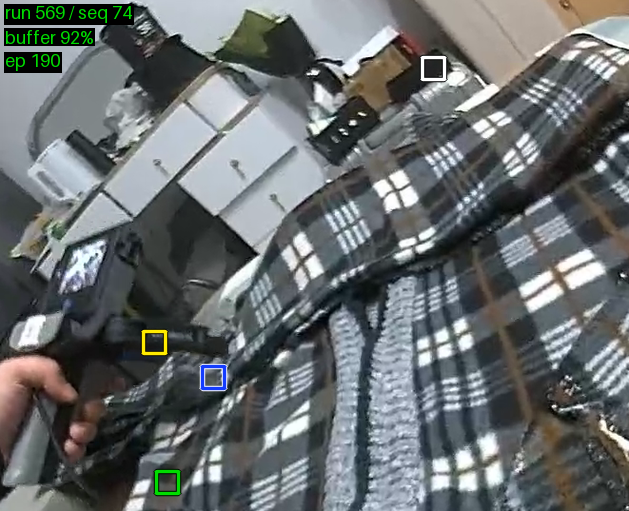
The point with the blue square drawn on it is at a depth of 18.1 inches.
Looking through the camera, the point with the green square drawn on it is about 14.9 inches away.
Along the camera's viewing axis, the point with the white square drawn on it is 50.3 inches out.
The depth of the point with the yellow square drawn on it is 17.3 inches.
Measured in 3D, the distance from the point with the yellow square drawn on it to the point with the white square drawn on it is 41.5 inches.
